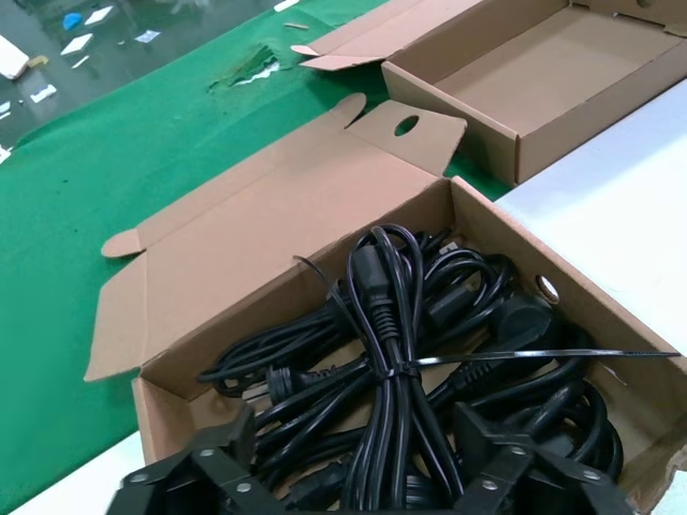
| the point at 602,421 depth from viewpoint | 200 mm |
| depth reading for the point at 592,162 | 322 mm |
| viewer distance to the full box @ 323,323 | 277 mm |
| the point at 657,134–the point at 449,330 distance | 239 mm |
